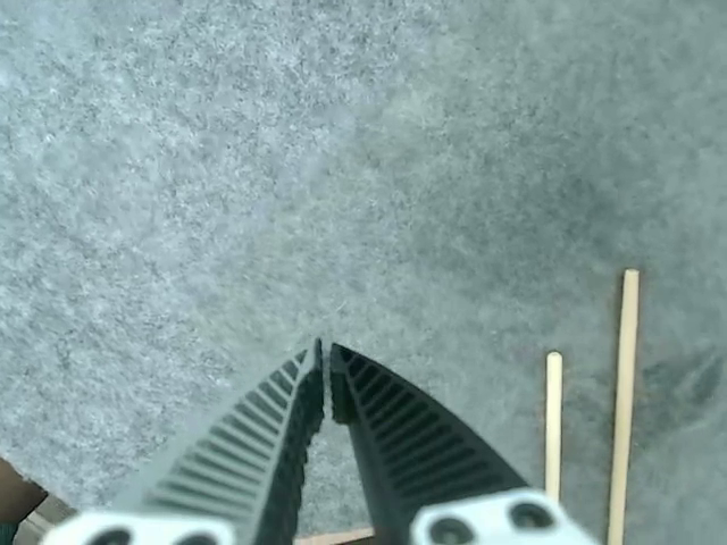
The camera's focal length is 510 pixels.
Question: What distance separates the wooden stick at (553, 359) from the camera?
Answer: 19.4 cm

